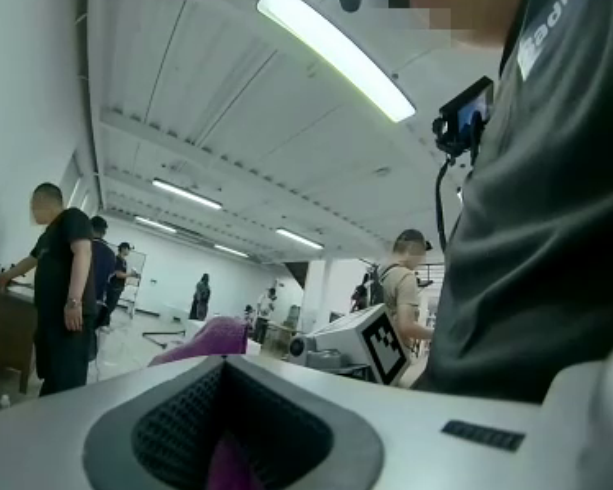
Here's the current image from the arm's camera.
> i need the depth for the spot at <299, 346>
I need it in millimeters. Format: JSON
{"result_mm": 239}
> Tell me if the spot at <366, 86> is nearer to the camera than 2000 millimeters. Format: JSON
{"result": true}
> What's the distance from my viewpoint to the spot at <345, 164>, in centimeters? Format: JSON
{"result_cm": 270.6}
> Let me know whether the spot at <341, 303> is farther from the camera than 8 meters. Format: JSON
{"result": false}
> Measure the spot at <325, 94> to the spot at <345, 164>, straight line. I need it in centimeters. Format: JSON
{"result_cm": 95.9}
